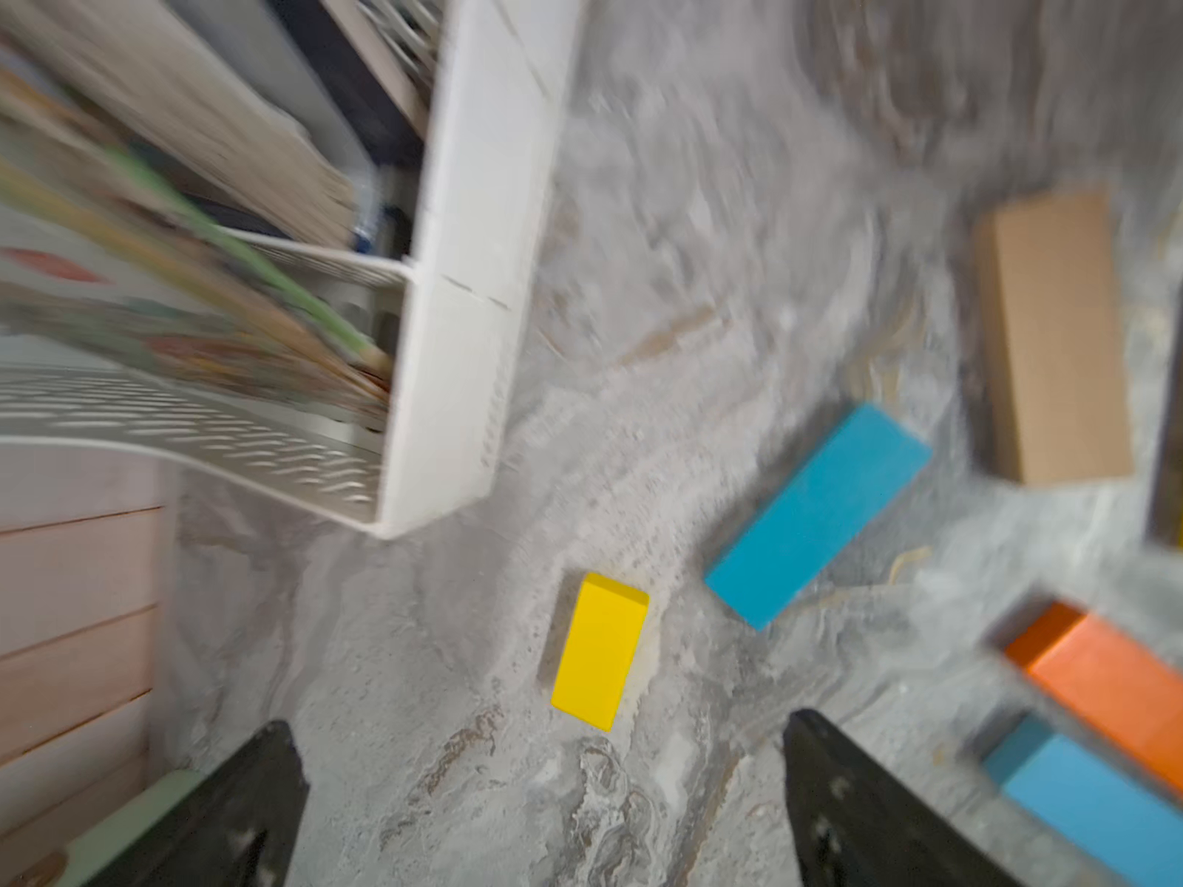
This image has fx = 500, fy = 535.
Query: The yellow block at column 611, row 607, length end to end?
Result: 6.3 centimetres
Query: Ignore everything else; how wide is the yellow block at column 611, row 607?
Result: 2.9 centimetres
Query: What is the true 3D distance from the yellow block at column 611, row 607 to the teal rectangular block at column 867, row 460?
Result: 11.5 centimetres
Query: Can you see whether the white organizer or the yellow block at column 611, row 607 is farther from the camera?
Result: the yellow block
